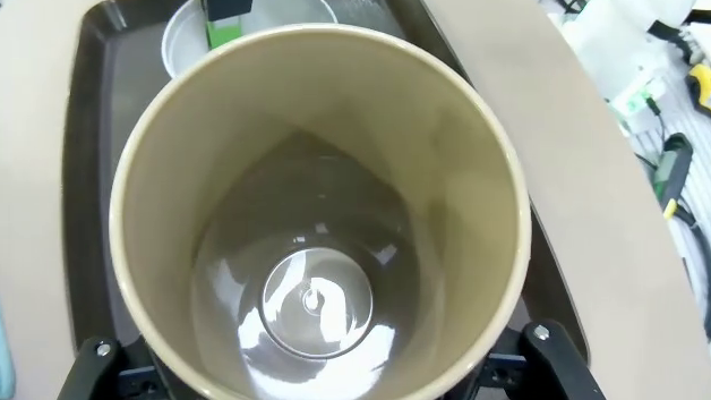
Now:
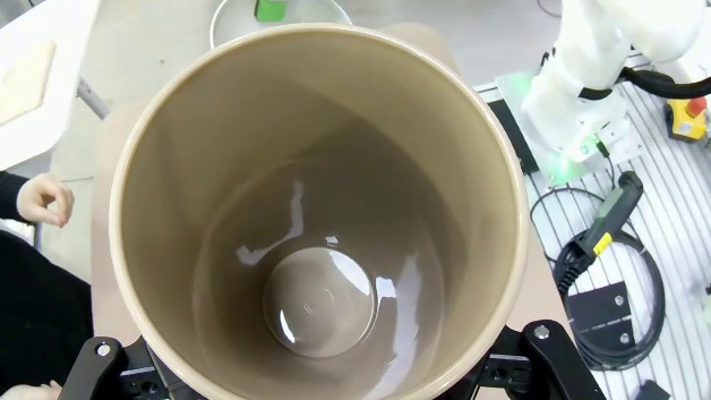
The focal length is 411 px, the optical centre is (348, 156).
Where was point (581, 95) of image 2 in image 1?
[650, 30]
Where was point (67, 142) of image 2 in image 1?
out of view
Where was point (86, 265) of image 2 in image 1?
out of view
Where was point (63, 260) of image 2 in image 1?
out of view
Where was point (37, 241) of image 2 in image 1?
out of view
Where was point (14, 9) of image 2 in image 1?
out of view
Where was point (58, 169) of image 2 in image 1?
out of view
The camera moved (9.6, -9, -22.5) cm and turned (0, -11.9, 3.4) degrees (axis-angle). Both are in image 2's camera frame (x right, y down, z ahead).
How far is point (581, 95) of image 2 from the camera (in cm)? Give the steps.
Same point in image 1: (650, 30)
Lens distortion: too large to triangulate
Depth by eye ≈ 53.3 cm
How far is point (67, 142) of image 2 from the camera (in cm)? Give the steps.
Same point in image 1: out of view, so can't triangulate
Depth by eye ≈ 175.5 cm
